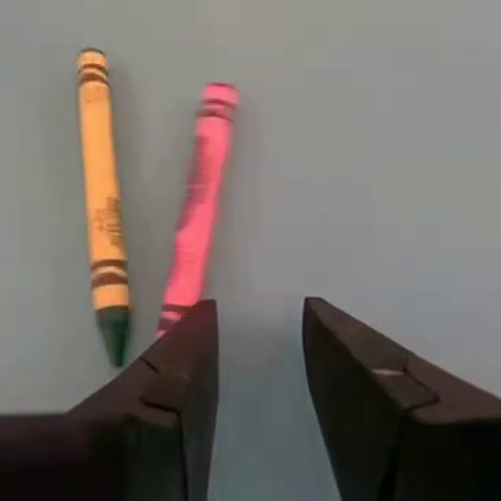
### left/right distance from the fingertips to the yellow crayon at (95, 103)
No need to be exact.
left 4 centimeters

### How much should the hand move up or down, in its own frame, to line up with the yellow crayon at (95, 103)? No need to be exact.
up 5 centimeters

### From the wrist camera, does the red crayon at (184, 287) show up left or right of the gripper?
left

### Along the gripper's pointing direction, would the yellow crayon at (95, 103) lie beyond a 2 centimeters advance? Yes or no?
yes

